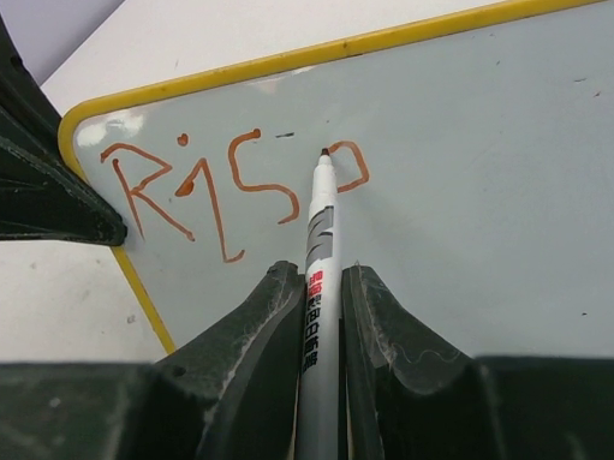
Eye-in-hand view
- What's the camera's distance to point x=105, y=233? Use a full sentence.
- Relative to the camera, point x=105, y=233 sits at a depth of 9.0 inches.
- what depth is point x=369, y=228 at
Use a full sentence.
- From where the picture was taken, point x=369, y=228 is about 8.3 inches away.
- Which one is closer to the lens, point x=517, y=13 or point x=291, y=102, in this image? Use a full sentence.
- When point x=517, y=13 and point x=291, y=102 are compared by distance to the camera, the closer is point x=517, y=13.
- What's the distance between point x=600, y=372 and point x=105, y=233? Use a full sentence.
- The estimated distance from point x=105, y=233 to point x=600, y=372 is 8.8 inches.
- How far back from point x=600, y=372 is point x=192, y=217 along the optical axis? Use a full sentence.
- The distance from the camera to point x=192, y=217 exceeds that to point x=600, y=372 by 7.6 inches.
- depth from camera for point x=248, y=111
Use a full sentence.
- The range from the camera to point x=248, y=111 is 7.7 inches.
